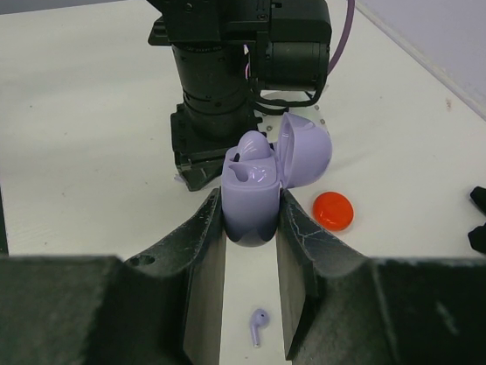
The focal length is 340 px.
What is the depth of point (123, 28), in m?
0.587
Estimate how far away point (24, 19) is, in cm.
56.3
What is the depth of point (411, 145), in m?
0.514
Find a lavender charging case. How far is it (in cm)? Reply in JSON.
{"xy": [263, 170], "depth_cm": 11.9}
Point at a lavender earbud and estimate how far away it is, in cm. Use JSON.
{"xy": [260, 319], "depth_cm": 33.2}
